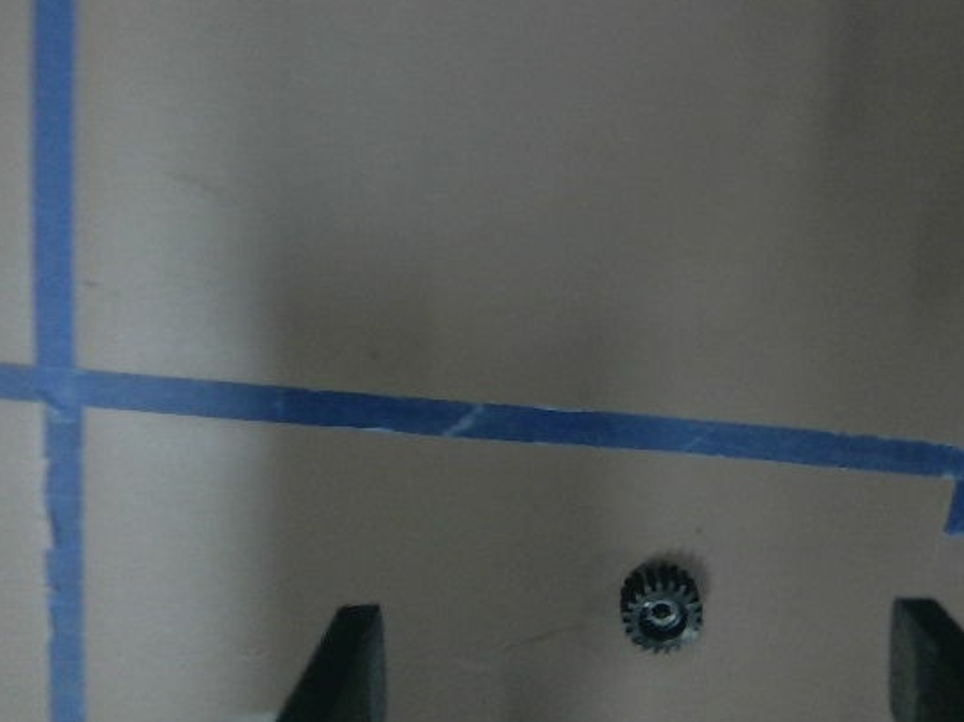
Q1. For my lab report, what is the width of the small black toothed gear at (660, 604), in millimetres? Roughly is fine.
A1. 22

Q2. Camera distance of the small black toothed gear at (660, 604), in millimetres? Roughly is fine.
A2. 223

